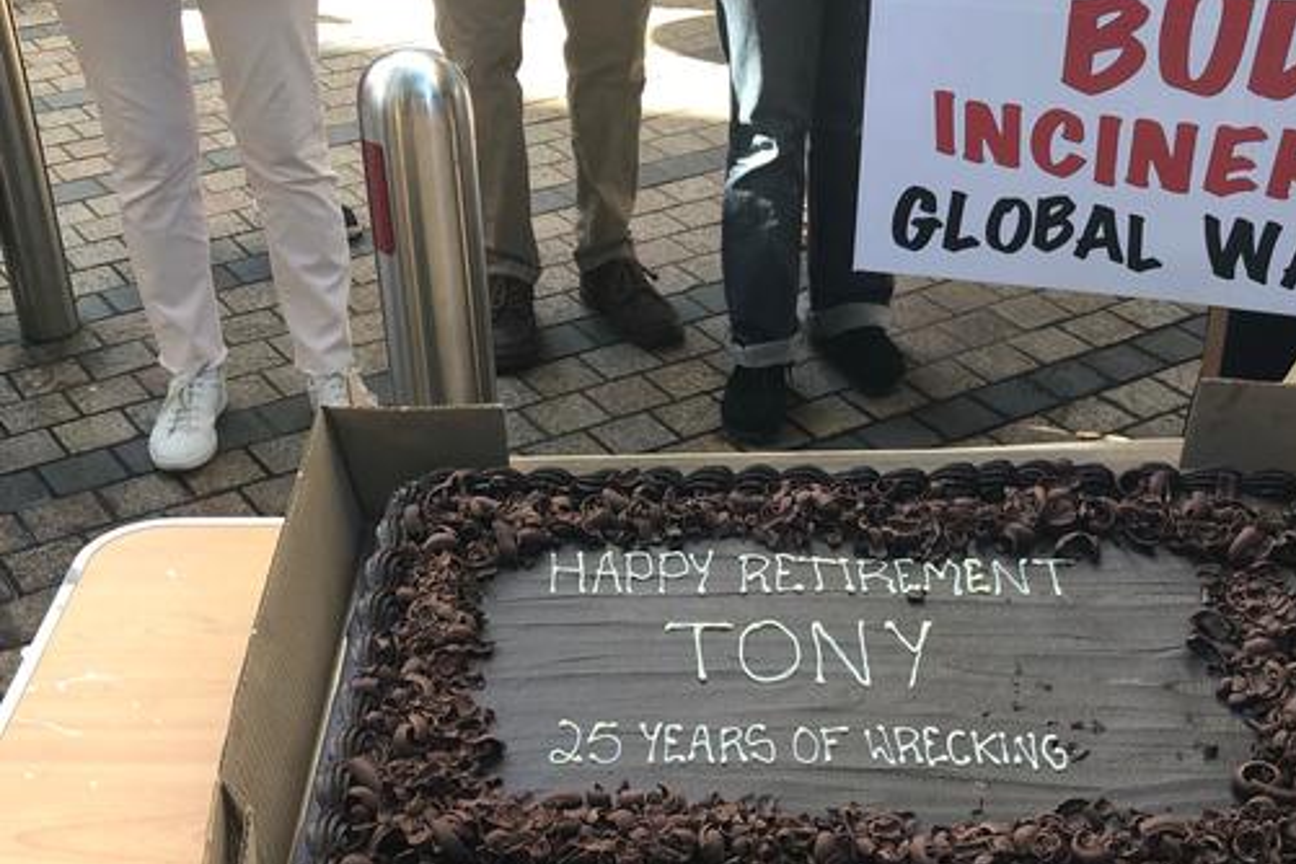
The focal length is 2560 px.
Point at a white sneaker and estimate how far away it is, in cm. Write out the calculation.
Location: (190, 420)
Opposite edges: (169, 469), (210, 368)
Apparent span = sqrt((210 - 169)**2 + (469 - 368)**2) = 109 px
True span ~ 15.4 cm
Distance = focal length * true span / apparent span = 2560 * 15.4 / 109 = 361.7 cm
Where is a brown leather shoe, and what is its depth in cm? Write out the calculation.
Location: (632, 303)
Opposite edges: (588, 270), (676, 345)
Apparent span = sqrt((676 - 588)**2 + (345 - 270)**2) = 116 px
True span ~ 18.1 cm
Distance = focal length * true span / apparent span = 2560 * 18.1 / 116 = 399.4 cm
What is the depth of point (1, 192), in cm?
383.0
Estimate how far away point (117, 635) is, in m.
2.347
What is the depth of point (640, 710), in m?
2.191
